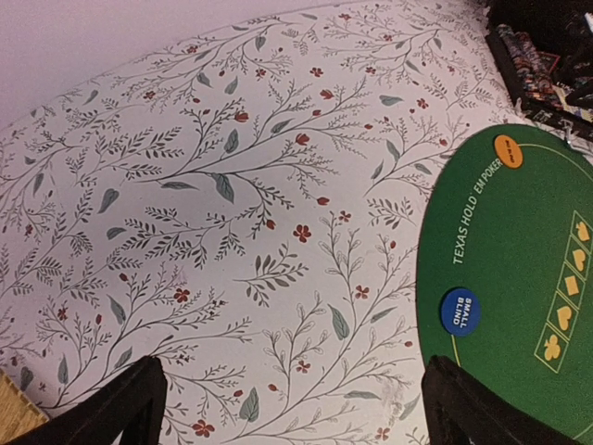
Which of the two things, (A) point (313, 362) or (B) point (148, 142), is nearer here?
(A) point (313, 362)

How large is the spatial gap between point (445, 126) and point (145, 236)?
1.209ft

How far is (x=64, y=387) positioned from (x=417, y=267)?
1.244 feet

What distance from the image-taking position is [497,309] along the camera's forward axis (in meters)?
0.281

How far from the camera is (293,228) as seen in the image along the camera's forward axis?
0.985 feet

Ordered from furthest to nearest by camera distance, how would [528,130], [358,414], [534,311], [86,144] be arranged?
[528,130] → [86,144] → [534,311] → [358,414]

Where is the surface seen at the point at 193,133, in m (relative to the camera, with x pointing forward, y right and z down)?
(0.330, -0.111, -0.094)

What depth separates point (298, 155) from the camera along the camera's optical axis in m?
0.327

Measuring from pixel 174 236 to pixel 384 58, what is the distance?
35.3cm

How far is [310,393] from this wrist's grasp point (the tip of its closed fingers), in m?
0.188

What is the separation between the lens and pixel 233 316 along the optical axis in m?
0.269

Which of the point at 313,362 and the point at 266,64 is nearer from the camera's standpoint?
the point at 313,362

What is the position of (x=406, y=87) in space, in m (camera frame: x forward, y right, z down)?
(0.373, 0.148, -0.171)

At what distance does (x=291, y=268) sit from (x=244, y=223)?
0.062 m

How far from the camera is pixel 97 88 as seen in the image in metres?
0.348

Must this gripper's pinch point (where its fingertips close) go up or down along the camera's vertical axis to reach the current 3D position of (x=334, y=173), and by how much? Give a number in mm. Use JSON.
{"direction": "up", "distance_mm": 98}

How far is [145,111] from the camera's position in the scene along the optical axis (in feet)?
1.106

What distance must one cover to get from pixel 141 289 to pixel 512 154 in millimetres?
470

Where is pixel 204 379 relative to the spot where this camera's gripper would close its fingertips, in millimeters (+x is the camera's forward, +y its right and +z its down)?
(155, -80, 91)

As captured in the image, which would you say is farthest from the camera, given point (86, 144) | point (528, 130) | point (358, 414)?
point (528, 130)

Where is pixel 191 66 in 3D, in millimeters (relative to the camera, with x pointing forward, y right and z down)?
(364, -133, -197)

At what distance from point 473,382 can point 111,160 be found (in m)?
0.370

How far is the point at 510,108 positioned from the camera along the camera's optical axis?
38.3 cm

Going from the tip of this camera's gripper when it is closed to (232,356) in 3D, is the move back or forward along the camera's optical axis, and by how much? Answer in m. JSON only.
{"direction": "forward", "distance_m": 0.164}

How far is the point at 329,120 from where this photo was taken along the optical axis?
0.345 metres

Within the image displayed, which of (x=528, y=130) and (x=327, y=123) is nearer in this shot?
(x=327, y=123)

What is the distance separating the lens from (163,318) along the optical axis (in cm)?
26.4
